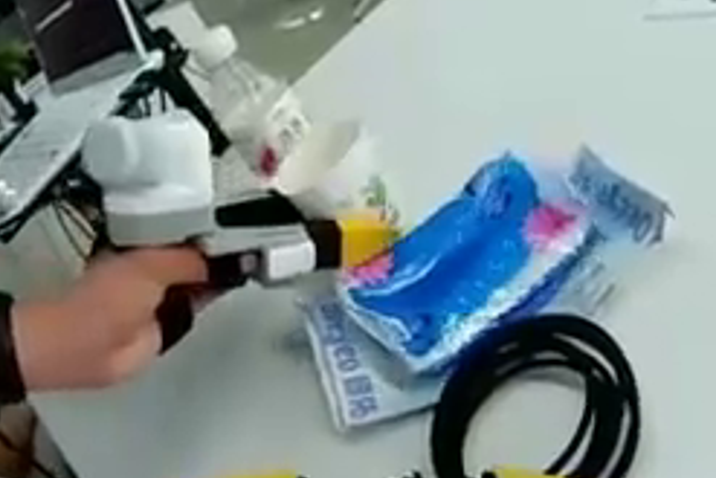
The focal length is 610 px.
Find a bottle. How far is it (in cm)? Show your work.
Pixel: (262, 117)
Endpoints: (201, 41), (289, 149)
Size in the image = √((289 - 201)² + (149 - 41)²) = 139 px
Real size ≈ 9.9 cm
Distance = focal length · real size / size in the image = 610 · 9.9 / 139 = 43.4 cm
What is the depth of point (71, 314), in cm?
30.2
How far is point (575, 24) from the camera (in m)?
0.549
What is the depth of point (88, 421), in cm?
43.7
